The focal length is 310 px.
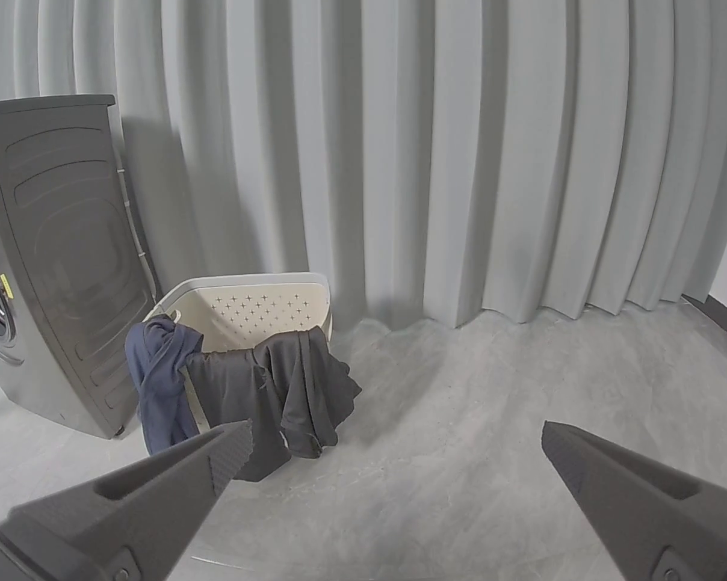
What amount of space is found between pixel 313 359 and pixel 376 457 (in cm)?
34.2

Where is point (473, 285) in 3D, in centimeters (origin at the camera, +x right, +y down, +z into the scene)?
(37.4, -1.3, 102.5)

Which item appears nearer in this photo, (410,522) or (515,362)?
(410,522)

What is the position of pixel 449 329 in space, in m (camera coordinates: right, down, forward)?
(0.312, 0.144, 1.107)

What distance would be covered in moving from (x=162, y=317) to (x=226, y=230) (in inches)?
18.69

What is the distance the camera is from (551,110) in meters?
0.693

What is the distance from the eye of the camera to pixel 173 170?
0.906 m

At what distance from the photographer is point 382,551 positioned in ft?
1.630

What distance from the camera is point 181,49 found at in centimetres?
65.3

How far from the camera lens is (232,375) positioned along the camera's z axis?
519 mm

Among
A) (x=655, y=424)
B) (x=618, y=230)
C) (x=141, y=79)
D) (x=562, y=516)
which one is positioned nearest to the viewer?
(x=562, y=516)

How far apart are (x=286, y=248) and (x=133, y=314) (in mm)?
507

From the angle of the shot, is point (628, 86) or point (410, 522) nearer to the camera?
point (410, 522)

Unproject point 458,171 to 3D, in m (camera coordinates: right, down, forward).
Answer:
(0.270, -0.339, 0.824)

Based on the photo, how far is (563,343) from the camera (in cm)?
97.0

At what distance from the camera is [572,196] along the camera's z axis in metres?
0.860

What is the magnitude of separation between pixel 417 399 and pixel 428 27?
3.365 ft

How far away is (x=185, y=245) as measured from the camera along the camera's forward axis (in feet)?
3.363

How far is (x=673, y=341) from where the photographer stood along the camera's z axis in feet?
2.857

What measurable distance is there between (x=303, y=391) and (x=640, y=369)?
105.2 cm

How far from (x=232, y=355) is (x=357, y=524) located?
1.362 feet

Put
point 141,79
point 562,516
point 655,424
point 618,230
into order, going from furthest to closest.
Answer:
point 618,230 > point 141,79 > point 655,424 > point 562,516

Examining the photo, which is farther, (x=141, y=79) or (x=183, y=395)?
(x=141, y=79)
